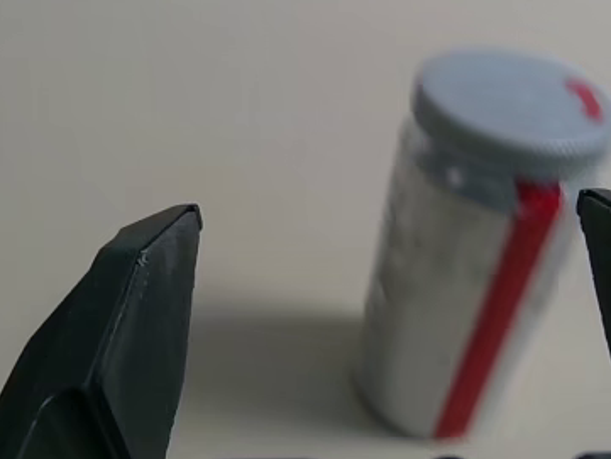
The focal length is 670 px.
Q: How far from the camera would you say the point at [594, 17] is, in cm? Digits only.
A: 51.6
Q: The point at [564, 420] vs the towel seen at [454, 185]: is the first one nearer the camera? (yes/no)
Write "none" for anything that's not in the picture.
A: none
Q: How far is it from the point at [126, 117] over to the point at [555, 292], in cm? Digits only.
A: 20.7
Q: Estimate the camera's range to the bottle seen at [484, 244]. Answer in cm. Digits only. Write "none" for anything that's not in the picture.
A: 15.6
